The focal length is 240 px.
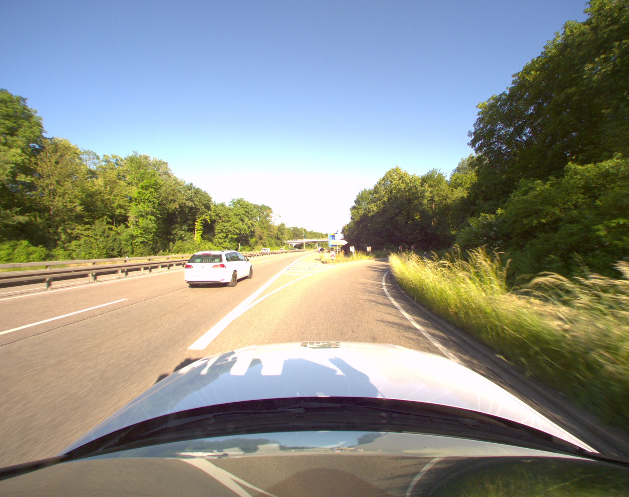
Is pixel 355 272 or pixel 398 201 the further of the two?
pixel 398 201

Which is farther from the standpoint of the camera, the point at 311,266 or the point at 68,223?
the point at 68,223

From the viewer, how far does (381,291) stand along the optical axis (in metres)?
9.03

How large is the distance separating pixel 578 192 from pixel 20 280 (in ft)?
71.7

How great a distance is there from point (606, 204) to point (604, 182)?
16.0ft

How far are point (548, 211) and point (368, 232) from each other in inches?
1890

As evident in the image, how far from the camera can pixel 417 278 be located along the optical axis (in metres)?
6.68

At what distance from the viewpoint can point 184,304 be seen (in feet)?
22.5

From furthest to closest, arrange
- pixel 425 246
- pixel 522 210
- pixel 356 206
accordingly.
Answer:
pixel 356 206 → pixel 425 246 → pixel 522 210

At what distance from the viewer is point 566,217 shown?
845 cm

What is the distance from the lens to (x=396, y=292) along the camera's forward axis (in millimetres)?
8746

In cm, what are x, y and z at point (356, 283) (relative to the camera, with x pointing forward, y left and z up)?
(1084, -188, -156)

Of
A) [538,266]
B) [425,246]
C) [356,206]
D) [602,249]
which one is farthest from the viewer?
[356,206]

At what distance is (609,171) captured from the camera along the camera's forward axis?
9.17 meters

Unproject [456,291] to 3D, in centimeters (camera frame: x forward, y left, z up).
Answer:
(483, -285, -85)

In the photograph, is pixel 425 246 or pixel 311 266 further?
pixel 425 246

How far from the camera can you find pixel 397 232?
4428cm

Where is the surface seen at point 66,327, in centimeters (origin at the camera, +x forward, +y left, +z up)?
(480, 486, -154)

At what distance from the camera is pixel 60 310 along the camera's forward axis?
6080mm

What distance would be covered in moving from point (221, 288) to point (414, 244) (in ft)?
136

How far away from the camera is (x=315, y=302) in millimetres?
6913

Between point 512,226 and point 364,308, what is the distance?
9.96m

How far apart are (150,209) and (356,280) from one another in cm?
3940
